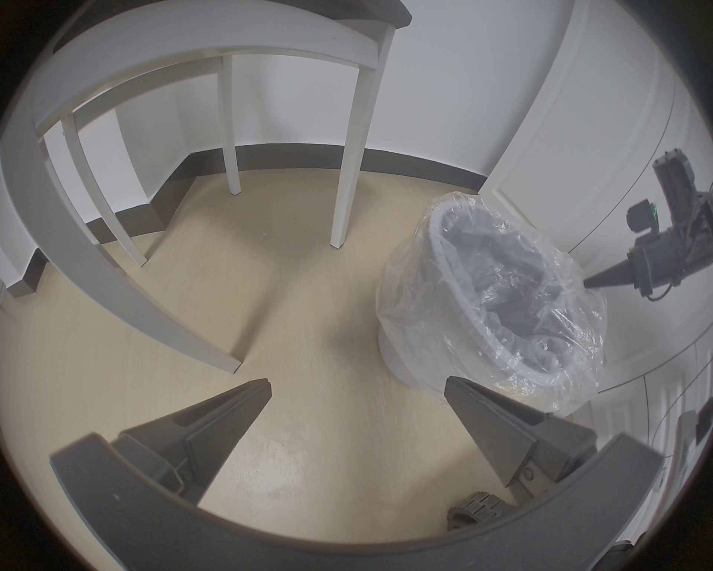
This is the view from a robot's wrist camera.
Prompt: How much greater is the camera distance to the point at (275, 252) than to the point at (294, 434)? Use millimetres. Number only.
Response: 166

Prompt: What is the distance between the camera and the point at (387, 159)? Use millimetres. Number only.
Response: 665

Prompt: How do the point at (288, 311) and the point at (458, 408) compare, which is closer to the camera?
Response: point at (458, 408)

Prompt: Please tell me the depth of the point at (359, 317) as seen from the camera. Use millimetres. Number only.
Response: 364

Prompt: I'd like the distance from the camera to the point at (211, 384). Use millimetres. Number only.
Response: 245

